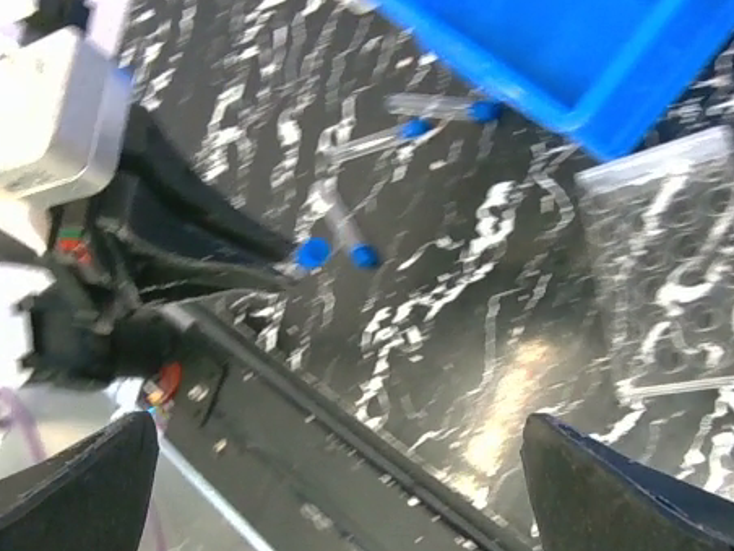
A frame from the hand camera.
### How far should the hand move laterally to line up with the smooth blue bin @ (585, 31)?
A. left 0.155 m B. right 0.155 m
B

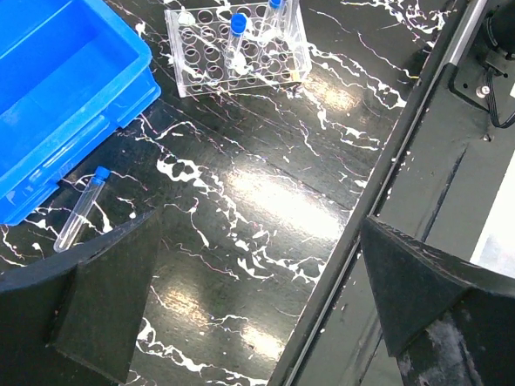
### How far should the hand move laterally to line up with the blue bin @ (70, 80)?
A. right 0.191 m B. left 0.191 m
B

